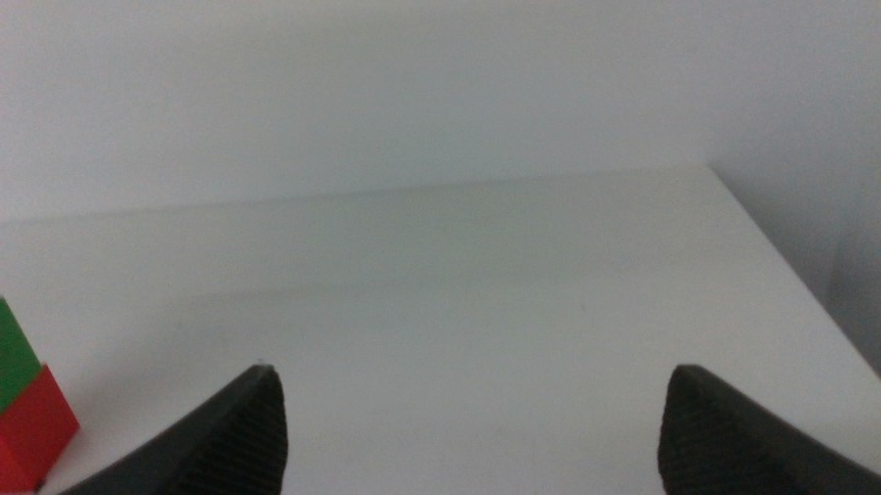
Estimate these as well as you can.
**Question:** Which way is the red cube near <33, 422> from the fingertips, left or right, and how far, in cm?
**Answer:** 23.4cm to the left.

